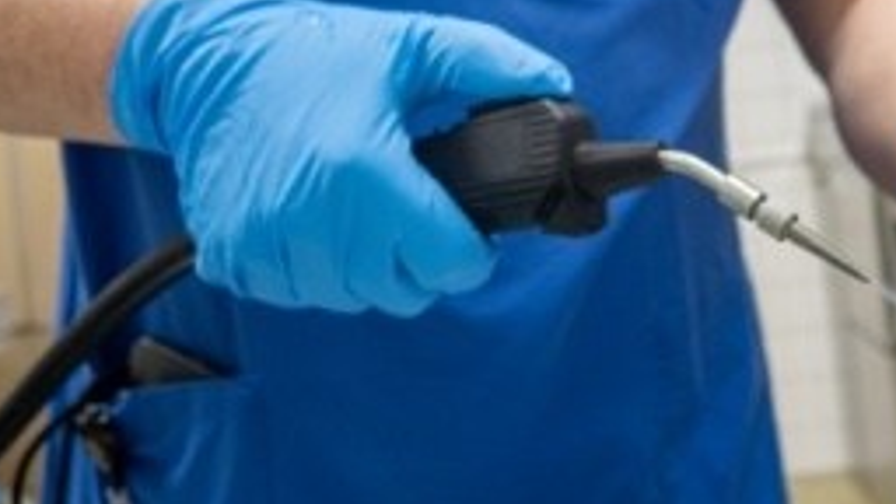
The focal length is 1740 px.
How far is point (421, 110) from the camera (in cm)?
66.7
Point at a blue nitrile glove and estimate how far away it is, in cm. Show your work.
Location: (313, 138)
Edge pixels: (124, 47), (491, 246)
Apparent span = sqrt((491 - 124)^2 + (246 - 47)^2) = 417 px
Actual span: about 15.5 cm
Depth = focal length * actual span / apparent span = 1740 * 15.5 / 417 = 64.7 cm
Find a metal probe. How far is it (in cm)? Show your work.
Location: (757, 208)
Edge pixels: (659, 152), (869, 278)
Apparent span = sqrt((869 - 659)^2 + (278 - 152)^2) = 245 px
Actual span: about 9.1 cm
Depth = focal length * actual span / apparent span = 1740 * 9.1 / 245 = 64.6 cm
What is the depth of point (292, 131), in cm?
64.0
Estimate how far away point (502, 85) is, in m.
0.633
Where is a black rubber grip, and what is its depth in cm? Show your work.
Location: (516, 166)
Edge pixels: (418, 141), (603, 197)
Apparent span = sqrt((603 - 418)^2 + (197 - 141)^2) = 193 px
Actual span: about 6.9 cm
Depth = focal length * actual span / apparent span = 1740 * 6.9 / 193 = 62.2 cm
